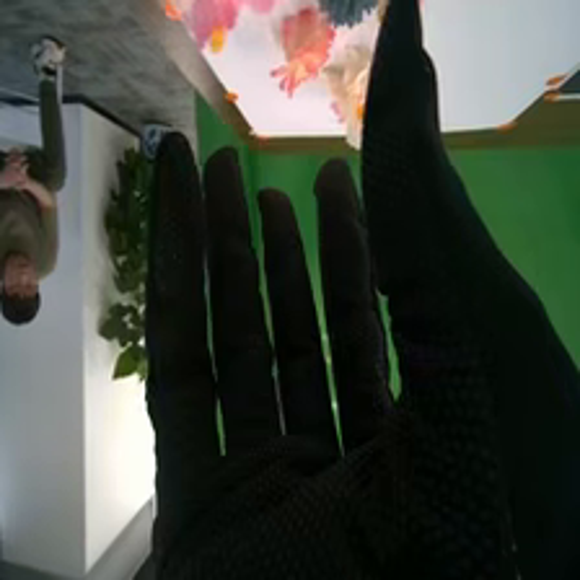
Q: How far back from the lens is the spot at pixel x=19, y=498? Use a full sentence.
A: Measured from the camera, the spot at pixel x=19, y=498 is 2.624 m away.
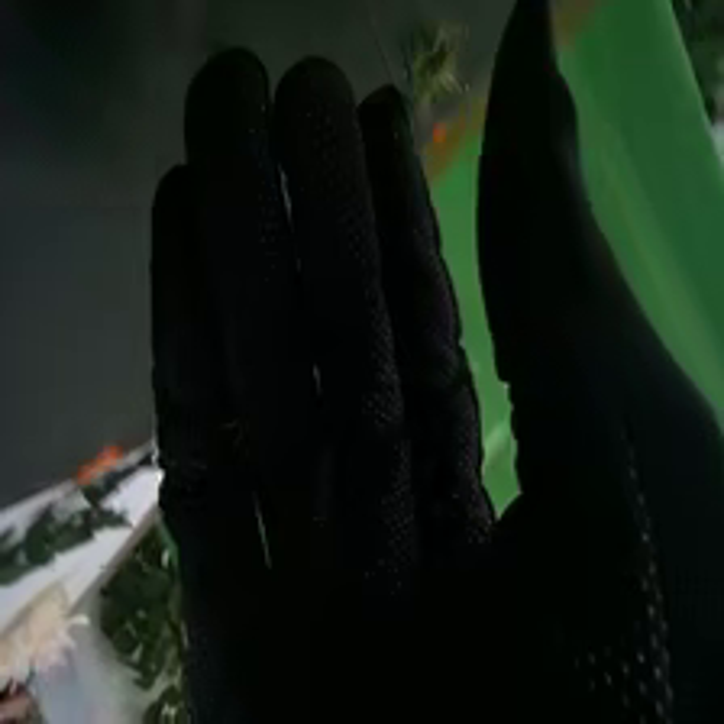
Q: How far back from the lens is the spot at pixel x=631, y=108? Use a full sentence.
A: Measured from the camera, the spot at pixel x=631, y=108 is 1.121 m away.
